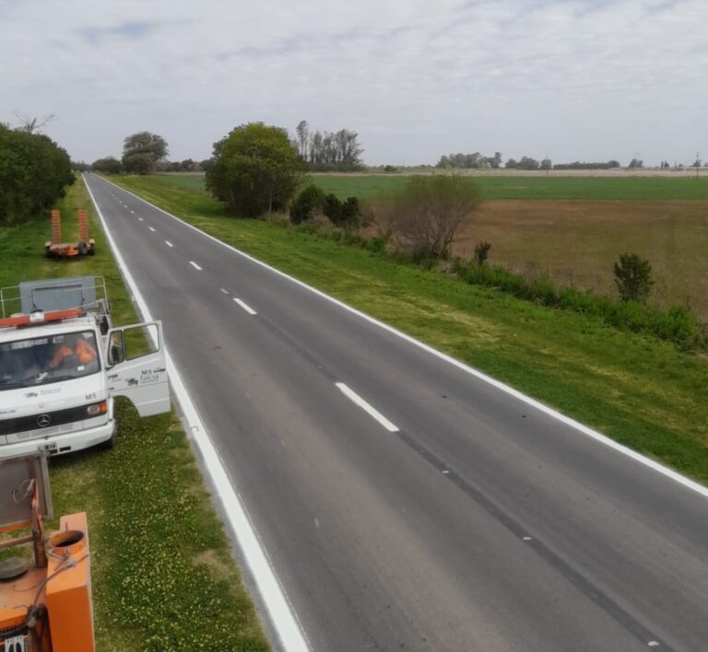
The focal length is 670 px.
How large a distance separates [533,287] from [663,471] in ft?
41.4

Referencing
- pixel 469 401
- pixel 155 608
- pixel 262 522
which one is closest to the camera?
pixel 155 608

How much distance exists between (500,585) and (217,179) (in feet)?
156

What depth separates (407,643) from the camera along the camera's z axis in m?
5.93

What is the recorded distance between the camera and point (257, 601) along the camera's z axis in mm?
6492

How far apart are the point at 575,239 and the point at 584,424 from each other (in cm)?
3794

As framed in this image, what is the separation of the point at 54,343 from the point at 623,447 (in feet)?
27.9

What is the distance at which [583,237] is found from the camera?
157 ft

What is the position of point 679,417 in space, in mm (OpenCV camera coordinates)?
(5599, 1576, 11594)

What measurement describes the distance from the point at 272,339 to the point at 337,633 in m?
10.4

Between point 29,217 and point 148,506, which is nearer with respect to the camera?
point 148,506

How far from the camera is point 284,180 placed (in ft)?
155

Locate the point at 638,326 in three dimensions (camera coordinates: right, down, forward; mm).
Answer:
(7409, 12, 17578)

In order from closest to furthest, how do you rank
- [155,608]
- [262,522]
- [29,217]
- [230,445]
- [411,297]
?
1. [155,608]
2. [262,522]
3. [230,445]
4. [411,297]
5. [29,217]

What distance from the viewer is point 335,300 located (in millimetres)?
20609

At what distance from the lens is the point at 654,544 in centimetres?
749

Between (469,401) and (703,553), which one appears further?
(469,401)

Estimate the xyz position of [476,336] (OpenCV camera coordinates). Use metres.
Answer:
(3.04, 0.26, 16.78)

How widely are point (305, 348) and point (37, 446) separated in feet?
23.5

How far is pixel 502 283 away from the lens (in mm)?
22797

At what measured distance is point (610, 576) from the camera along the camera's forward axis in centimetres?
691

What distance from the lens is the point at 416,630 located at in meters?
6.10

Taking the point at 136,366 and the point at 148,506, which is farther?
the point at 136,366
